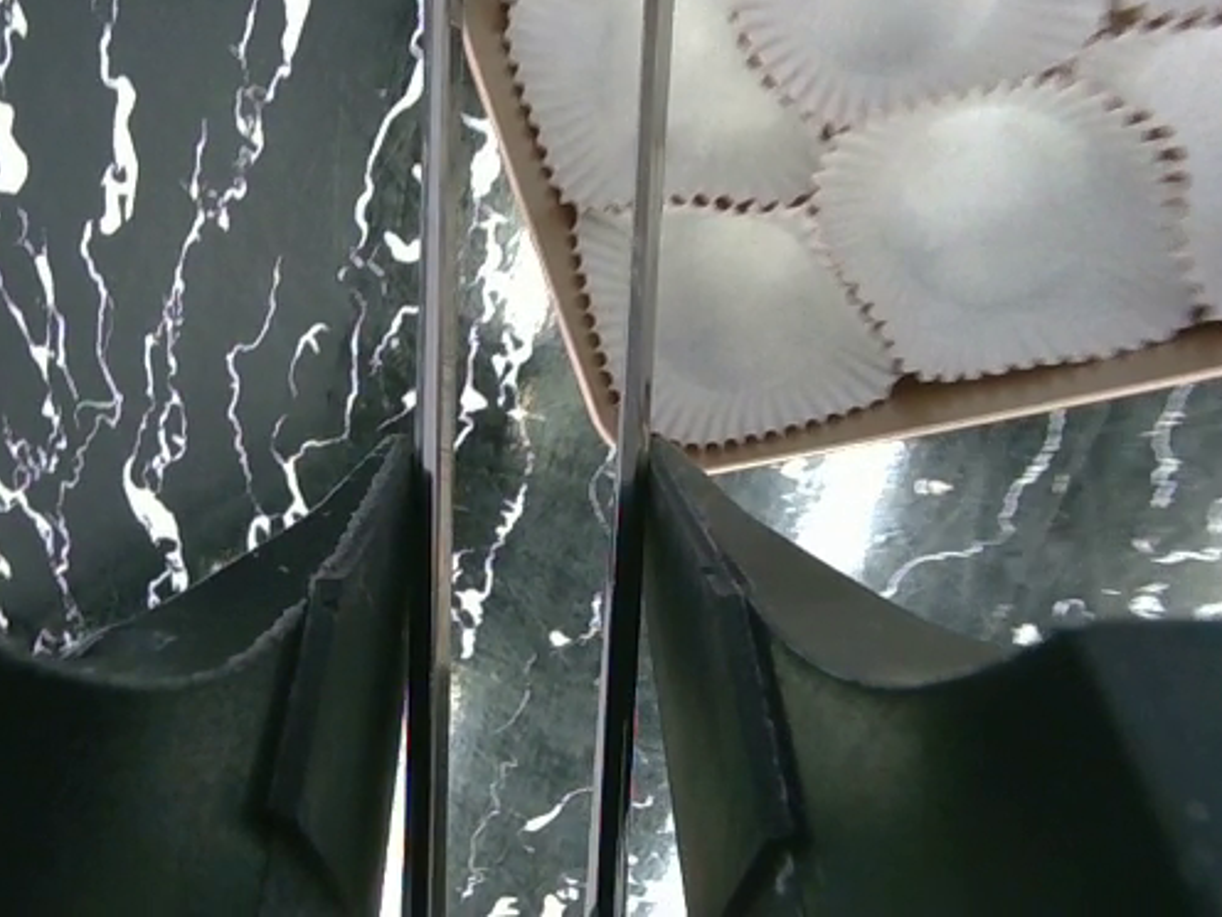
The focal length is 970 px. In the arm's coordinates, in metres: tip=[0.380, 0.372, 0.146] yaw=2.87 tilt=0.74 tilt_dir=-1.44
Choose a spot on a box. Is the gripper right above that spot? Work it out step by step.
Box: at (1210, 351)
Spot straight below the gripper: (669, 333)
Offset right in the image ≈ 0.114 m
Offset up in the image ≈ 0.006 m
Image right, in the arm's axes = (cos(yaw), sin(yaw)) = (cos(2.87), sin(2.87)) = (-0.963, 0.268)
Image up, in the arm's axes = (-sin(yaw), cos(yaw)) = (-0.268, -0.963)
Move = offset right × image right + offset up × image up = 0.114 × (-0.963, 0.268) + 0.006 × (-0.268, -0.963) = (-0.111, 0.025) m
Goal = tip + move = (0.380, 0.372) + (-0.111, 0.025) = (0.269, 0.397) m
Length of the move = √((-0.111)² + 0.025²) = 0.114 m
Lined up (within 0.02 m)? 0.114 ≥ 0.02, so no
